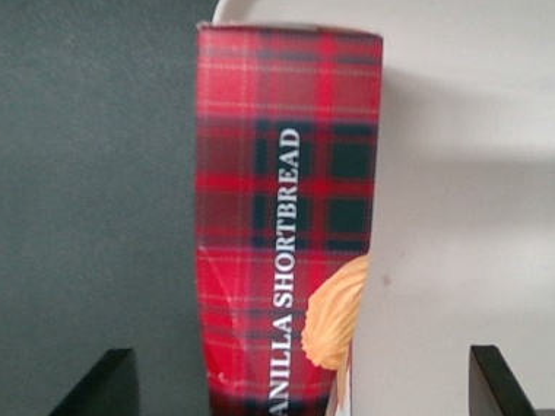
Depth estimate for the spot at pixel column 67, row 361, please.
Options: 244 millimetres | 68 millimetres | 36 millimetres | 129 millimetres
244 millimetres
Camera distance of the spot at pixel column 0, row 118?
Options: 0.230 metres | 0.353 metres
0.230 metres
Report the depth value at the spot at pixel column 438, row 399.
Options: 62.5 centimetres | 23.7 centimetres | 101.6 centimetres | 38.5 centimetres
23.7 centimetres
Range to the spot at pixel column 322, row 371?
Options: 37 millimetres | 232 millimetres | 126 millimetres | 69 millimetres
126 millimetres
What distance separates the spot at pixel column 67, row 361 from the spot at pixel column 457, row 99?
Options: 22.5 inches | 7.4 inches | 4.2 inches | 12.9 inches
7.4 inches
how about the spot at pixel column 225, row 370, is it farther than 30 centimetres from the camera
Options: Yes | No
No
